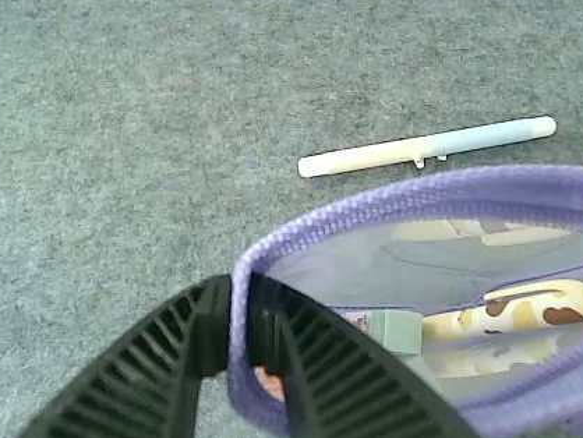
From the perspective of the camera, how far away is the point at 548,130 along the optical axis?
12.32 inches

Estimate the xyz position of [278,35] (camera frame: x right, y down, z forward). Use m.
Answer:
(-0.007, -0.100, 0.340)

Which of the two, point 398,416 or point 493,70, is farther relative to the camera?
point 493,70

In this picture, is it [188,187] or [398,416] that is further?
[188,187]

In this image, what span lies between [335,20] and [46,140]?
0.548 feet

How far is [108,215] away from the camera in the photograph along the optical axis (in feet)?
1.040

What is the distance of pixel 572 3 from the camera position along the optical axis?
0.335 meters

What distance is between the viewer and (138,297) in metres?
0.304

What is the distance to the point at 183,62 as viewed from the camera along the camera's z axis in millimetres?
339

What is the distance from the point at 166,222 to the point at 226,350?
0.198m

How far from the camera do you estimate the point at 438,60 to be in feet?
1.081

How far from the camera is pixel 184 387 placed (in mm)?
105

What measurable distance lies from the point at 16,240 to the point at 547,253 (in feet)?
0.823

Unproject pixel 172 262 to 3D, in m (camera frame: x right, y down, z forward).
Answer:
(-0.058, 0.021, 0.308)

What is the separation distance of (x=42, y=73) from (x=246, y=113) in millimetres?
116

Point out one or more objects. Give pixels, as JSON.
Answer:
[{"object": "spotted pen", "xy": [527, 307]}]

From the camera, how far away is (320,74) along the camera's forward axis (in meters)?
0.332
